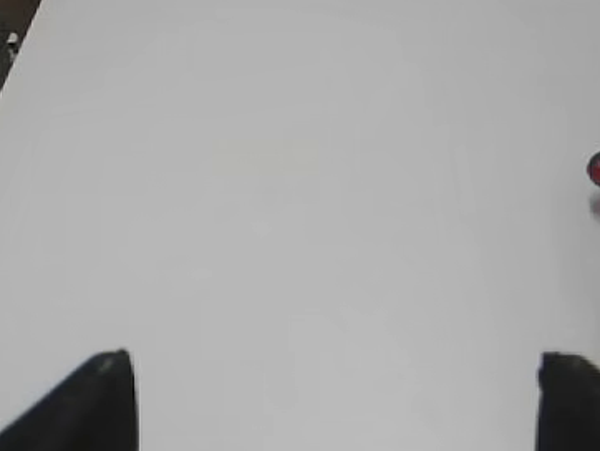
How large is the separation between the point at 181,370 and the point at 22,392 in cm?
7.3

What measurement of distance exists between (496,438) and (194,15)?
0.337m

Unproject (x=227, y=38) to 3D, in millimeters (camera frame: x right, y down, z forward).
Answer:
(-46, -119, 518)

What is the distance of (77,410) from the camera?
99 mm

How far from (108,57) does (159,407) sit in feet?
0.823

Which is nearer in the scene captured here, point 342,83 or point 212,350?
point 212,350

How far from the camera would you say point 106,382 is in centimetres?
10.7

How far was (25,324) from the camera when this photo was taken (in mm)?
401

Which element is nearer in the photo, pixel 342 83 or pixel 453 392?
pixel 453 392

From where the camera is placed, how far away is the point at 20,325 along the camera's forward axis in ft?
1.315

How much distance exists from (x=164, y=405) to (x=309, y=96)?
20.2cm

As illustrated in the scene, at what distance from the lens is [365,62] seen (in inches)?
19.21

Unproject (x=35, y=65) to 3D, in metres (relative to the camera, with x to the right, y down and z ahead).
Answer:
(-0.168, -0.102, 0.522)

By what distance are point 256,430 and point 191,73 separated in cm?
23.9

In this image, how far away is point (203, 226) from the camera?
0.426m

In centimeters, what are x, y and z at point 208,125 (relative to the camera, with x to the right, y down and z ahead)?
(-5.3, -5.8, 47.1)

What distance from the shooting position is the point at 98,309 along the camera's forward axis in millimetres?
401

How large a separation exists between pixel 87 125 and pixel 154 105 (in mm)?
41

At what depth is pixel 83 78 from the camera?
0.509m

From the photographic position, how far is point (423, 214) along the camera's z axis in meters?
0.412

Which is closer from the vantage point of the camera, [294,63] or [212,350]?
[212,350]
